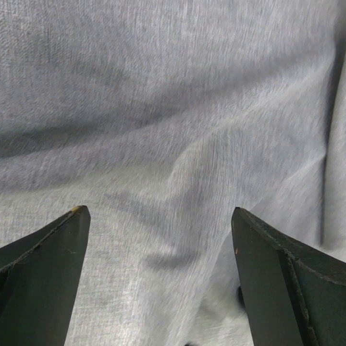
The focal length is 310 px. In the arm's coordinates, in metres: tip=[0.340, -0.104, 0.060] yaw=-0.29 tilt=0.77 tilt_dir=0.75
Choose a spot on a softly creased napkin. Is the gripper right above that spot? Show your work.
Softly creased napkin: at (138, 108)
Spot straight below the gripper: (124, 189)
Gap right in the image ≈ 0.009 m
Gap up in the image ≈ 0.050 m
Image right, in the arm's axes = (cos(yaw), sin(yaw)) = (cos(-0.29), sin(-0.29)) = (0.958, -0.286)
Image up, in the arm's axes = (-sin(yaw), cos(yaw)) = (0.286, 0.958)
Move = gap right × image right + gap up × image up = 0.009 × (0.958, -0.286) + 0.050 × (0.286, 0.958) = (0.023, 0.045) m
Goal = tip + move = (0.340, -0.104) + (0.023, 0.045) = (0.363, -0.059) m
Distance to move = √(0.023² + 0.045²) = 0.051 m
Lined up (within 0.02 m)? 0.051 ≥ 0.02, so no
